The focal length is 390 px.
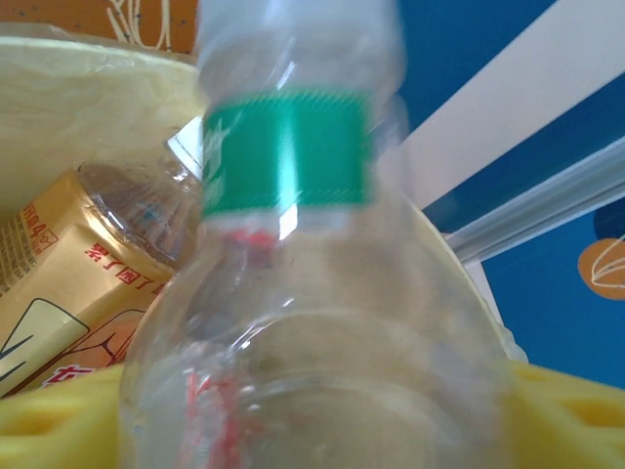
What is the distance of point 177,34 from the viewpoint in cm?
17.9

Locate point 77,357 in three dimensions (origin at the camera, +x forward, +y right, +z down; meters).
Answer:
(0.137, -0.085, 0.044)

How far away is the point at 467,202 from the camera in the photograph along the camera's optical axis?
1.366 feet

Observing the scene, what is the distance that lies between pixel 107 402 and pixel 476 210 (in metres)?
0.437

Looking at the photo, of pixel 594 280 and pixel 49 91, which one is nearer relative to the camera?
pixel 49 91

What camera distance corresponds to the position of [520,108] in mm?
282

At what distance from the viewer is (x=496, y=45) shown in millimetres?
222

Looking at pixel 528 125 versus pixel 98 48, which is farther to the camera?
pixel 528 125

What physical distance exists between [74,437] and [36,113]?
115mm

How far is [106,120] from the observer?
0.145 metres

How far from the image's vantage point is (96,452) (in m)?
0.062

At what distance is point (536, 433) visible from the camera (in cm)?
6.3

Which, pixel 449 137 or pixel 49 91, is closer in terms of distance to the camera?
pixel 49 91

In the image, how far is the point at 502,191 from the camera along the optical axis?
40.5 cm

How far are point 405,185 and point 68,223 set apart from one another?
28.4 cm

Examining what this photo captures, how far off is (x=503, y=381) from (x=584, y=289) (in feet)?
1.336

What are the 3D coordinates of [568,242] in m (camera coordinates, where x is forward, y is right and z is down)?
(0.416, 0.280, 0.010)

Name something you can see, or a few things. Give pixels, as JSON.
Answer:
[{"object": "green-labelled bottle", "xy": [288, 147]}]
